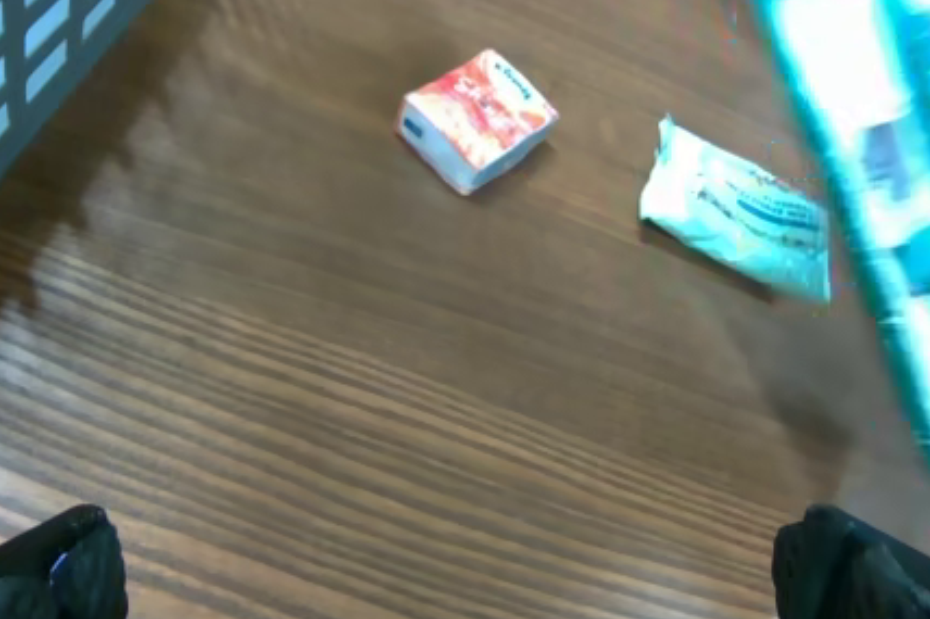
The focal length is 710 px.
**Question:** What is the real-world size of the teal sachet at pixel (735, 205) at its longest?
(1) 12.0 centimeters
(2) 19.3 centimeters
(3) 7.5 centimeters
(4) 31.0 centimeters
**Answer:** (1)

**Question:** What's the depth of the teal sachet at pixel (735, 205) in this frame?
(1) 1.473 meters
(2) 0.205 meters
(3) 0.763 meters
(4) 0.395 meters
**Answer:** (4)

